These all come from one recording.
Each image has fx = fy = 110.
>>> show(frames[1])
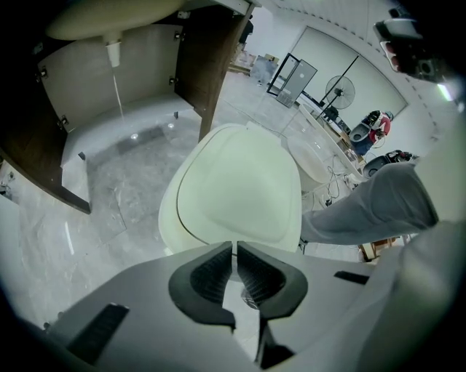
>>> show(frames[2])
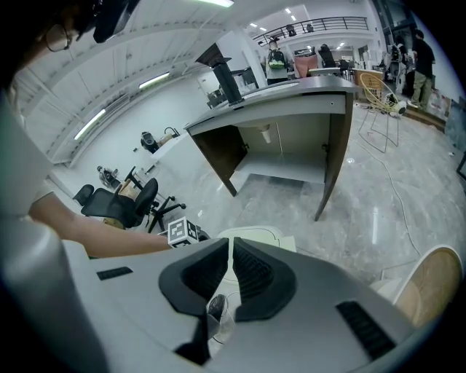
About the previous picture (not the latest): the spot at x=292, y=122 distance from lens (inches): 63.5
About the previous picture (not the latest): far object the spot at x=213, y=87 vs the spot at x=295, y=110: spot at x=295, y=110
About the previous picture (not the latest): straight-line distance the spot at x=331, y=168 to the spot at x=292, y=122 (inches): 40.5
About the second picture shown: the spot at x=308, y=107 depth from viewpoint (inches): 9.4
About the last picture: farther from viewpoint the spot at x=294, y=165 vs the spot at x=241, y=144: spot at x=241, y=144
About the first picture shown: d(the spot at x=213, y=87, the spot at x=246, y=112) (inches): 37.3
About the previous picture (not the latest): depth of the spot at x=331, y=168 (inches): 50.4
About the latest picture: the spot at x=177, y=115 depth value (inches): 167.9
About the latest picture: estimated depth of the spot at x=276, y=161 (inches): 35.0
